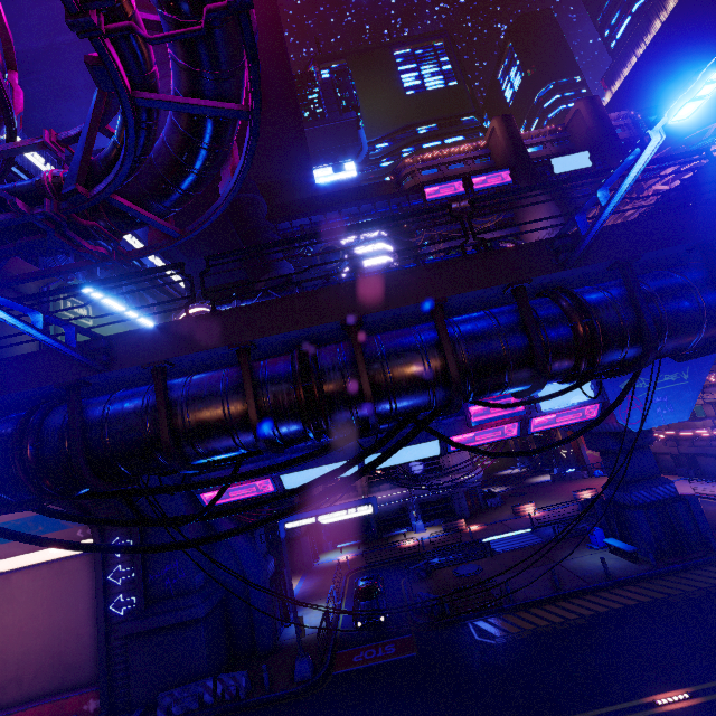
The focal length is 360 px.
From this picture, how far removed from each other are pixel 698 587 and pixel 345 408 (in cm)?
2277

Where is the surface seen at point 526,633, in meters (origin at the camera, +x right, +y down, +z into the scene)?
(8.00, 13.11, 17.02)

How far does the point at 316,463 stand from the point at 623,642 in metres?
15.9

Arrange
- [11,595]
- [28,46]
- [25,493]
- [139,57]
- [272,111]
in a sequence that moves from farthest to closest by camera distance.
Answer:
1. [272,111]
2. [28,46]
3. [11,595]
4. [25,493]
5. [139,57]

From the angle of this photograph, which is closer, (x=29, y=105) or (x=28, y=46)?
(x=28, y=46)

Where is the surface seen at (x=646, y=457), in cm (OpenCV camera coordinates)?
(1853, 637, 2303)

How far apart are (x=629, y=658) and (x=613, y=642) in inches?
43.2

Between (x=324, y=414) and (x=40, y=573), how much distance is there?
24180 mm

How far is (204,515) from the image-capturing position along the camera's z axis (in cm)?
745

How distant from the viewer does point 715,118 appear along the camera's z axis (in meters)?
30.4

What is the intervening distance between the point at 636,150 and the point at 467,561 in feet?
94.9

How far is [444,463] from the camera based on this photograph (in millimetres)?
40188

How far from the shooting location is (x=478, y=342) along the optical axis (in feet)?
20.8

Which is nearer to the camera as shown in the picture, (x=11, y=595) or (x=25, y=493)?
(x=25, y=493)

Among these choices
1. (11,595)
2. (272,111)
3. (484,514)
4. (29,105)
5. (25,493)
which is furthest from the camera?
(272,111)

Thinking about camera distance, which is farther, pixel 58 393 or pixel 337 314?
pixel 58 393

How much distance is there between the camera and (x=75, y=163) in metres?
7.71

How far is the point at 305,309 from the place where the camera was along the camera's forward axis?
6.25m

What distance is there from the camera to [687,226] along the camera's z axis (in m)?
6.35

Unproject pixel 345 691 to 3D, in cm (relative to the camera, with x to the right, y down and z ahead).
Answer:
(-57, 1476, 1583)

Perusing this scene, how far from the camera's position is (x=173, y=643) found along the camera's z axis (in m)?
18.1

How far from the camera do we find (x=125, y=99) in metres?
6.07

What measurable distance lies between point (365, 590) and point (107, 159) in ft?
80.2
